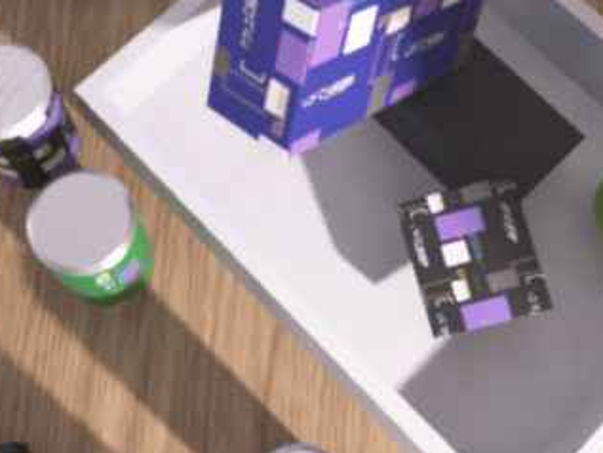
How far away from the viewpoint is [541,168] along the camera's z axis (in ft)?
2.203

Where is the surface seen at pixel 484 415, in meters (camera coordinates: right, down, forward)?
(0.123, 0.127, 0.690)

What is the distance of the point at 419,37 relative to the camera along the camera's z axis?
0.608 metres

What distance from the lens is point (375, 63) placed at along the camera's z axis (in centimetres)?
58.2

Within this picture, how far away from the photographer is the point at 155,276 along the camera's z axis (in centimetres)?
70.2

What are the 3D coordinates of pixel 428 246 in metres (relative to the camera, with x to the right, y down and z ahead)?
(0.082, 0.012, 0.643)

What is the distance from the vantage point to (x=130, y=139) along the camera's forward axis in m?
0.647

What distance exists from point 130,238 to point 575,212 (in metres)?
0.332

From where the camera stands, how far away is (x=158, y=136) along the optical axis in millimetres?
724

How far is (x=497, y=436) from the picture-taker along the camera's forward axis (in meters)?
0.688

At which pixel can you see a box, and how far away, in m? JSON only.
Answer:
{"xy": [472, 256], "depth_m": 0.640}

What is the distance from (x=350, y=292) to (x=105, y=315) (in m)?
0.173

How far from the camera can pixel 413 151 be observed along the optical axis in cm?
72.1
